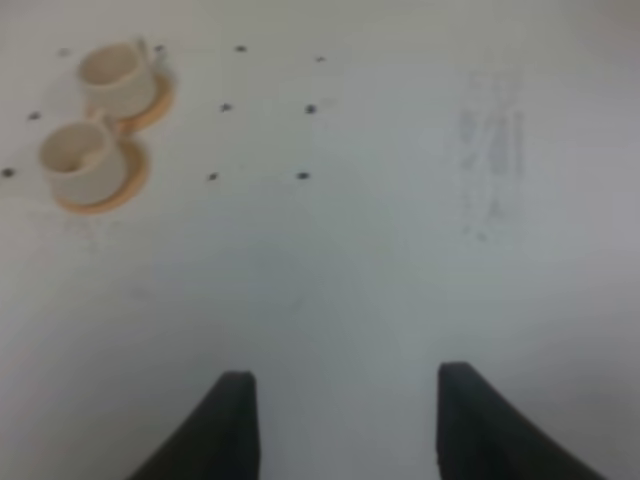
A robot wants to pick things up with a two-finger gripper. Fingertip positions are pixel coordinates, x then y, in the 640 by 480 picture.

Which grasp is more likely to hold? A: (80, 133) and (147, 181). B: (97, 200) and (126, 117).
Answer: A

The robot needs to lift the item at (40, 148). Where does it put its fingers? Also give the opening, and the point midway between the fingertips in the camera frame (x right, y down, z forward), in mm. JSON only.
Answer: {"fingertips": [[42, 203], [140, 156]], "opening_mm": 78, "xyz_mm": [-169, -48, 455]}

